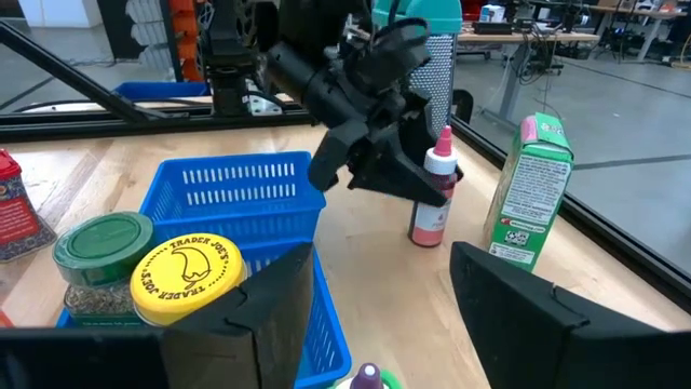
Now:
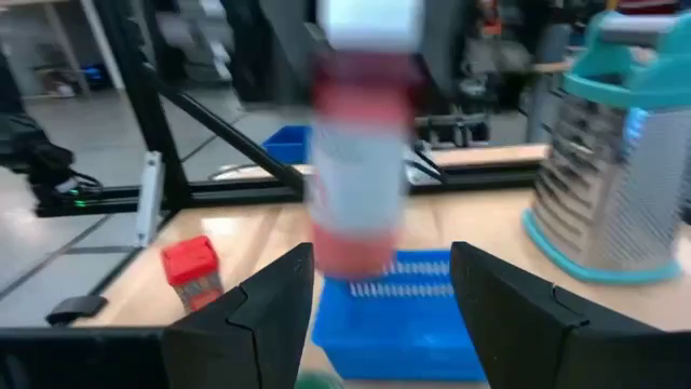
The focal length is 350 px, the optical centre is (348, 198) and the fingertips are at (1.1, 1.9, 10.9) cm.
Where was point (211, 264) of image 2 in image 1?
[7, 171]
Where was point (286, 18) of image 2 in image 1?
out of view
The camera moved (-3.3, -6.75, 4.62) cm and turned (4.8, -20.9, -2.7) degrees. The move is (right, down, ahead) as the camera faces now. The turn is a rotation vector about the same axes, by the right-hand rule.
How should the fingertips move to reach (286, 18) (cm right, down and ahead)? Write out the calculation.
Match in image 1: out of view, so can't triangulate
Estimated depth ~ 11.1 cm
Right of the camera = (x - centre x) * depth / focal length = (286 - 348) * 11.1 / 350 = -2.0 cm
Down from the camera = (y - centre y) * depth / focal length = (18 - 198) * 11.1 / 350 = -5.7 cm
Offset = (right, down, depth) - fingertips = (-2.0, -5.7, 11.1) - (1.1, 1.9, 10.9) = (-3.1, -7.6, 0.2) cm
Between the fingers? no
